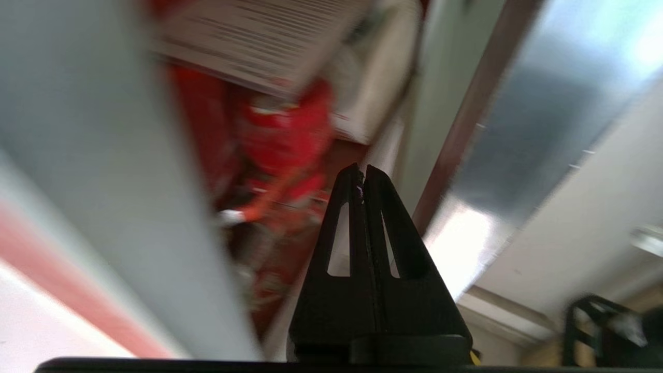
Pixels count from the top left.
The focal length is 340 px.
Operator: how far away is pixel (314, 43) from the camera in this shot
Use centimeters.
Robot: 29.1 cm
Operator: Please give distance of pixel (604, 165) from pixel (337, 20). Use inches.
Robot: 29.0 in
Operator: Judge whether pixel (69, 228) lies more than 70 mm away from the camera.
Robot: yes
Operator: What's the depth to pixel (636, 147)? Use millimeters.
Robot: 697 mm
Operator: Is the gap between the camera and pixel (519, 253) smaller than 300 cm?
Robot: yes
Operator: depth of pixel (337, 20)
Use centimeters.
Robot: 32.3 cm
